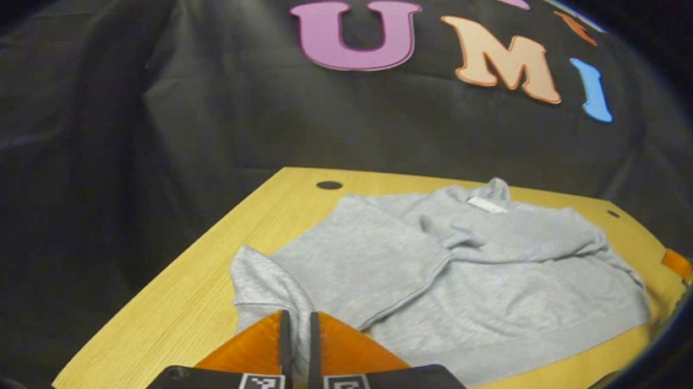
depth to the grey sweatshirt at column 483, row 286: 10 in
the point at column 398, row 107 depth estimate: 24 in
the point at column 505, row 172 distance from lens: 26 in
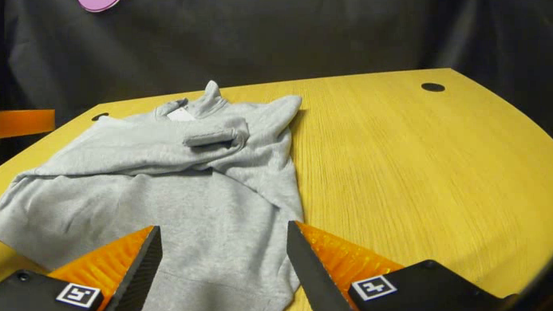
depth to the yellow tabletop at column 428, row 182: 10 in
the point at column 275, row 61 depth estimate: 24 in
the point at column 235, row 247 distance from lens: 8 in
